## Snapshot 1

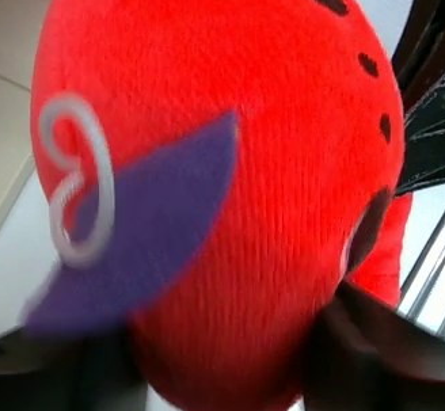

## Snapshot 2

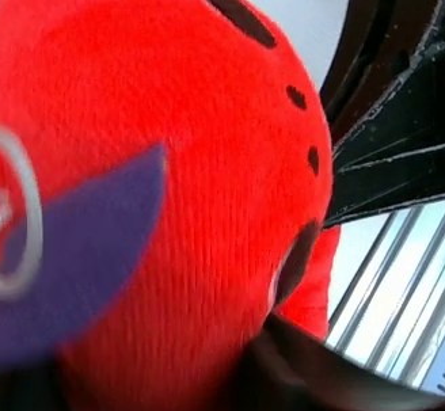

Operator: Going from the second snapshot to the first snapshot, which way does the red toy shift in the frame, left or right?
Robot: Right
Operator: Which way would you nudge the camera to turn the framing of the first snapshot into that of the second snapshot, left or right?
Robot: Right
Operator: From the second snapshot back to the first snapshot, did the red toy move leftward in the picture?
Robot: No
